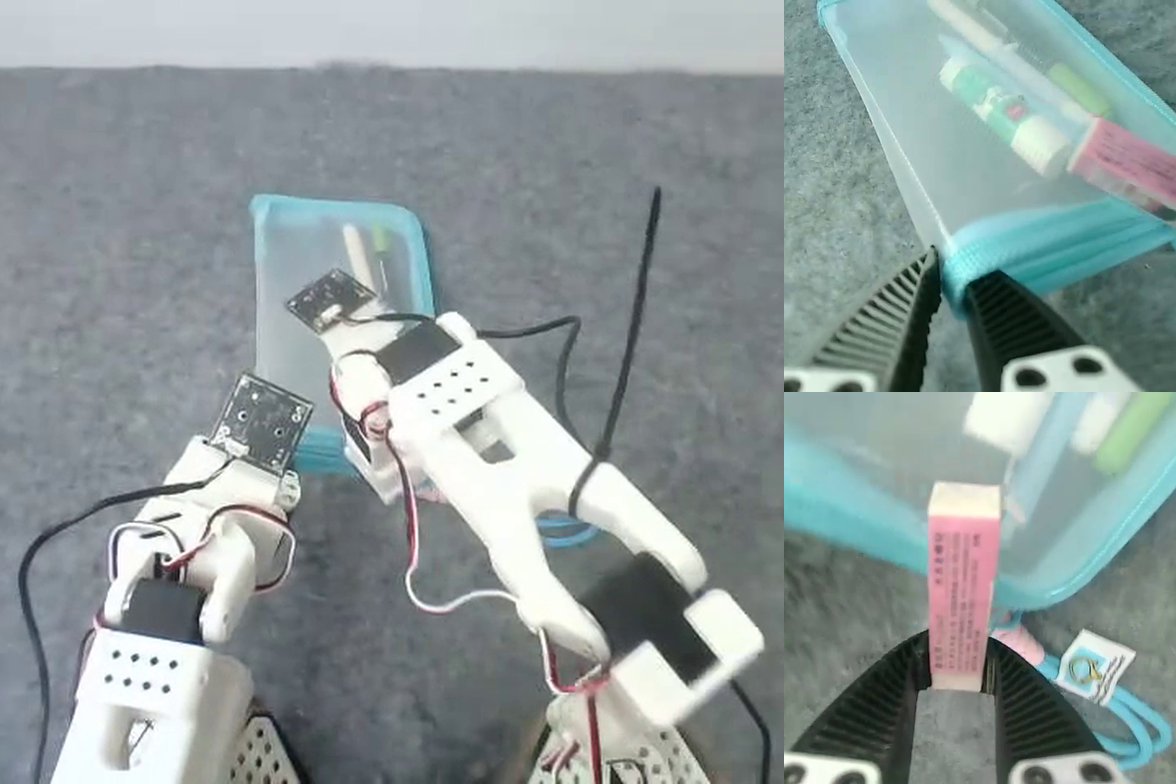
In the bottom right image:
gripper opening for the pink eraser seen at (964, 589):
16 millimetres
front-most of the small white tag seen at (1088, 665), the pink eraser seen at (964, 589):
the pink eraser
